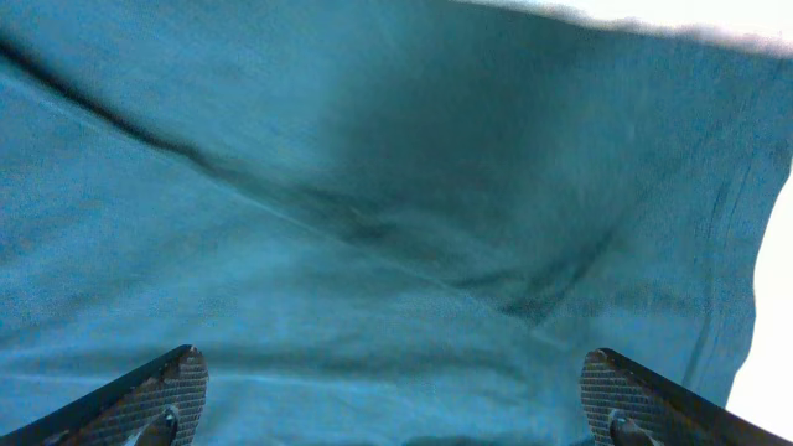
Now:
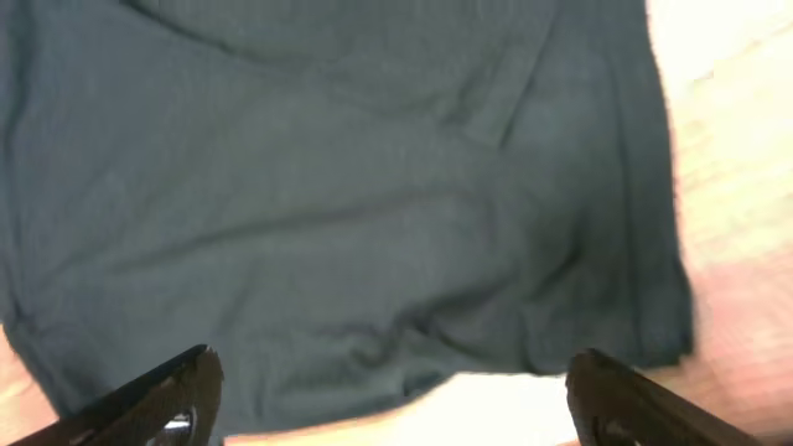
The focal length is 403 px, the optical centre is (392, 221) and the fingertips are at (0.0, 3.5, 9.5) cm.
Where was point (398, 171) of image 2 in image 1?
[436, 339]
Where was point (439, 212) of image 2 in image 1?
[475, 380]
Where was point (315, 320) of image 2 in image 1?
[305, 441]
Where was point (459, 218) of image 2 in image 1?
[497, 390]
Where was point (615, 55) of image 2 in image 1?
[716, 284]
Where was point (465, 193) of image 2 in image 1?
[509, 368]
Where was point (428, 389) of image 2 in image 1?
out of view
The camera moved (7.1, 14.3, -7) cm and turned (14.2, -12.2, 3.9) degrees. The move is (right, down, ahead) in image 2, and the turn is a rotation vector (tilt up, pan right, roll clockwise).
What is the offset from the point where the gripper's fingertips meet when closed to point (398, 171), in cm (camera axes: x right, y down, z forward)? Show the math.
Match in image 1: (436, 339)
Lens distortion: small
With the camera's turn undone = (436, 339) rotated by (-14.2, 12.2, -3.9) degrees = (551, 462)
Parallax in y = 462 - 171 = 291 px
Pixels from centre = 462 - 221 = 241 px
Depth = (focal length * move down - pixels from centre * move ahead) / parallax = (403 * 14.3 - 241 * (-7)) / 291 = (5762.9 - (-1687)) / 291 = 7449.9 / 291 = 25.6 cm
Right of the camera = (x - centre x) * depth / focal length = (398 - 392) * 25.6 / 403 = 0.4 cm
Down from the camera = (y - centre y) * depth / focal length = (171 - 221) * 25.6 / 403 = -3.2 cm
From the fingertips = (right, down, depth) - fingertips = (0.4, -3.2, 25.6) - (0.0, 3.5, 9.5) = (0.4, -6.7, 16.1) cm
If I closed now, would that point be between the fingertips? no
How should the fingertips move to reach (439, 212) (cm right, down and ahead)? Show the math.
Match in image 1: (475, 380)
Lens distortion: small
With the camera's turn undone = (475, 380) rotated by (-14.2, 12.2, -3.9) degrees = (609, 520)
Parallax in y = 520 - 212 = 308 px
Pixels from centre = 520 - 221 = 299 px
Depth = (focal length * move down - pixels from centre * move ahead) / parallax = (403 * 14.3 - 299 * (-7)) / 308 = (5762.9 - (-2093)) / 308 = 7855.9 / 308 = 25.5 cm
Right of the camera = (x - centre x) * depth / focal length = (439 - 392) * 25.5 / 403 = 3.0 cm
Down from the camera = (y - centre y) * depth / focal length = (212 - 221) * 25.5 / 403 = -0.6 cm
From the fingertips = (right, down, depth) - fingertips = (3.0, -0.6, 25.5) - (0.0, 3.5, 9.5) = (3.0, -4.1, 16.0) cm
If I closed now, would that point be between the fingertips? no
